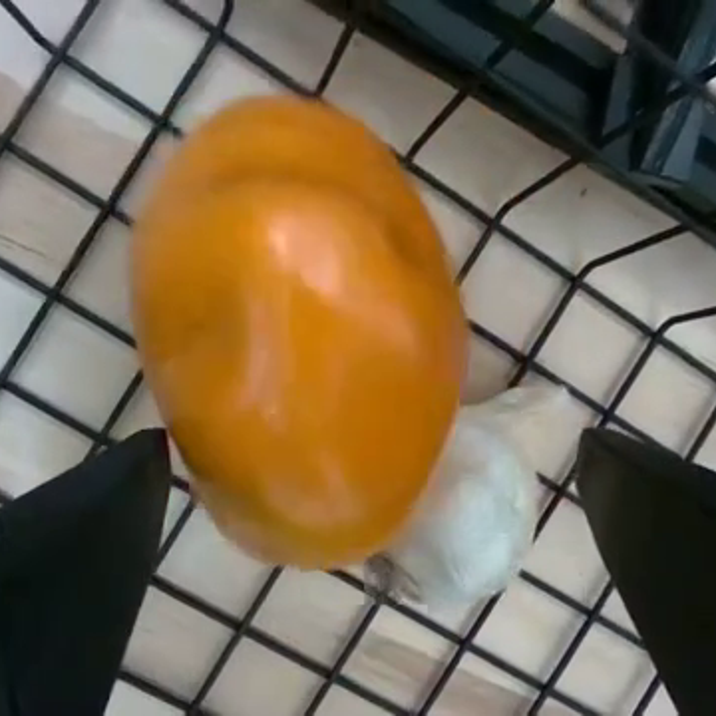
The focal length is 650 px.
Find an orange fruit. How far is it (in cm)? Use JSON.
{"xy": [297, 329], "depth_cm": 9.5}
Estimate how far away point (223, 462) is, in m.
0.103
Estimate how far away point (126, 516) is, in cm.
8.7
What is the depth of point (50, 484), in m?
0.083
